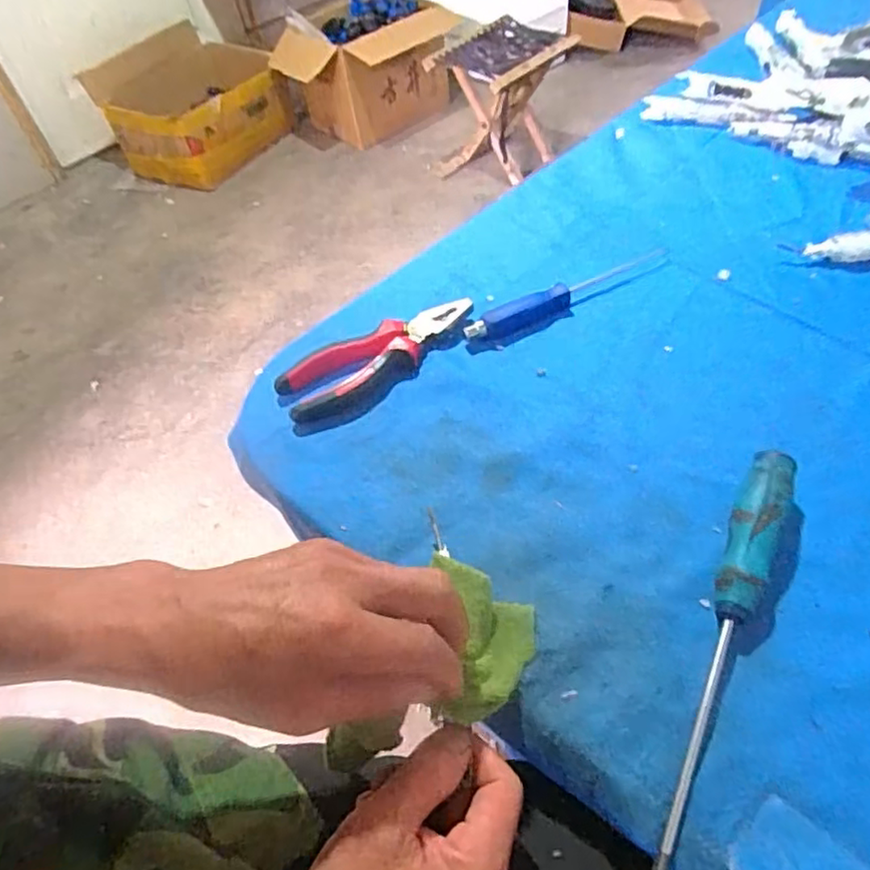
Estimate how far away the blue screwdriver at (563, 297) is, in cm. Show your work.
Opposite edges: (465, 340), (664, 258)
Physical span across the line of sight ≈ 17.2 cm
Apparent span = √((664 − 465)² + (340 − 258)²) = 215 px
Focal length ≈ 650 px
Distance from the camera = focal length × physical span ÷ apparent span = 650 × 17.2 ÷ 215 = 52.0 cm
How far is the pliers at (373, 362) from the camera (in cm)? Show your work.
Opposite edges: (276, 394), (472, 304)
Physical span across the line of sight ≈ 16.0 cm
Apparent span = √((472 − 276)² + (394 − 304)²) = 216 px
Distance from the camera = focal length × physical span ÷ apparent span = 650 × 16.0 ÷ 216 = 48.1 cm
